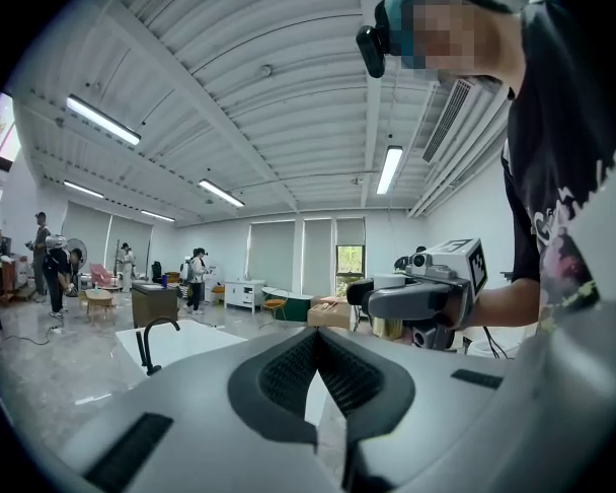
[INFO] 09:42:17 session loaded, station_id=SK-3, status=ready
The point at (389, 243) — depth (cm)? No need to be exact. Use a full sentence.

The estimated depth of the point at (389, 243) from the camera is 349 cm.

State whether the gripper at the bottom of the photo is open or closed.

The gripper is closed, with its fingertips together.

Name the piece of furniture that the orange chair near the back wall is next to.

a white cabinet

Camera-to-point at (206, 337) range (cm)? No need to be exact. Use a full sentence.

The point at (206, 337) sits 101 cm from the camera.

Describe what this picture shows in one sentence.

A wide-angle view of a bright white room with several people in the background, and a person on the right holding a grey and white handheld device with a black-and-white marker on it.

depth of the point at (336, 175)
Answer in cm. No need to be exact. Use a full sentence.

In camera coordinates, the point at (336, 175) has a depth of 270 cm.

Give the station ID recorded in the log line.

SK-3

